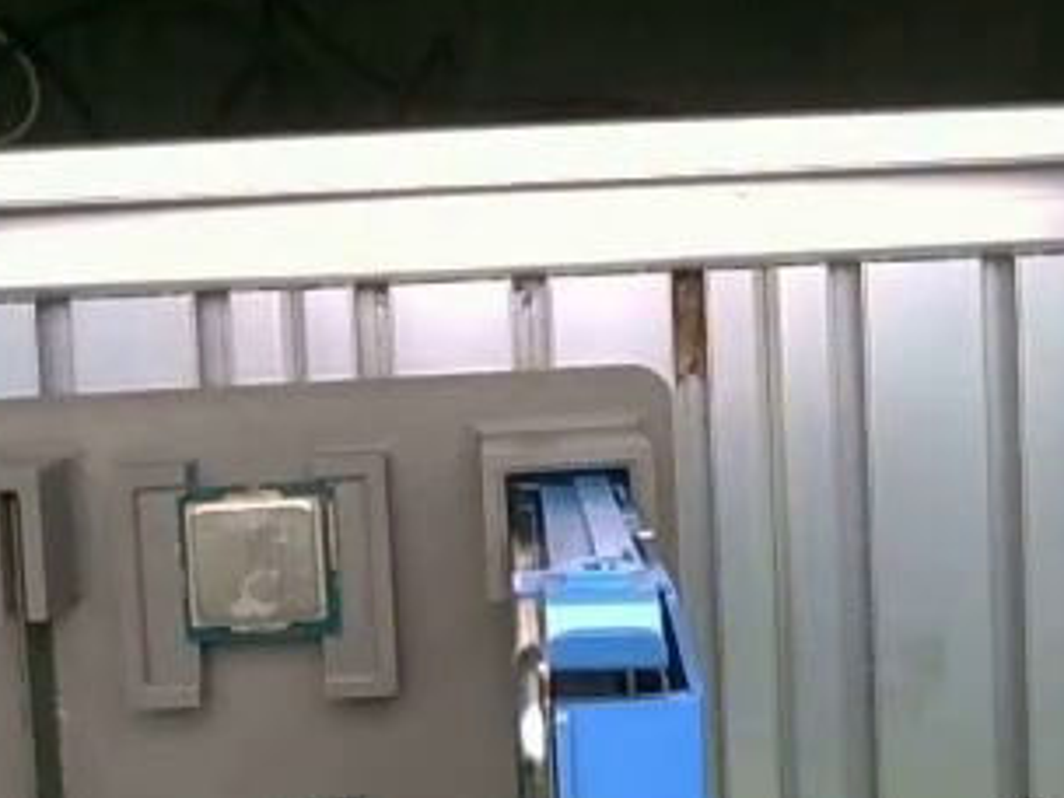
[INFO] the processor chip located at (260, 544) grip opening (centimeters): 3.4
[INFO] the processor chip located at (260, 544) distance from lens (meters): 0.327
